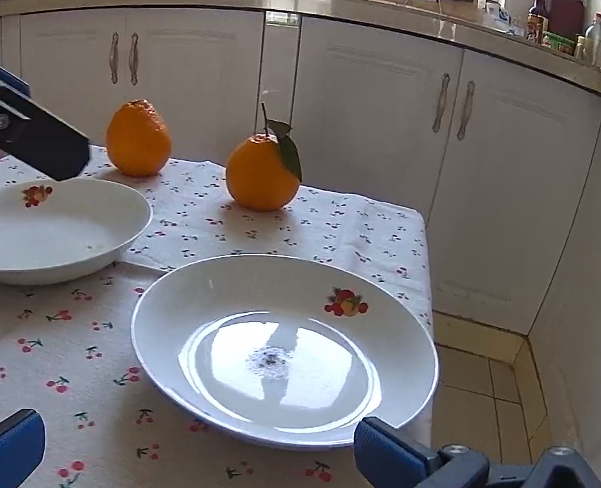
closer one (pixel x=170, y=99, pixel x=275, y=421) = pixel x=275, y=421
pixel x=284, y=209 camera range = 541 millimetres
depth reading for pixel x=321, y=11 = 1016 millimetres
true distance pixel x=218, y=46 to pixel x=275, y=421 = 1079 millimetres
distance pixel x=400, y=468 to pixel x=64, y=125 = 141 millimetres
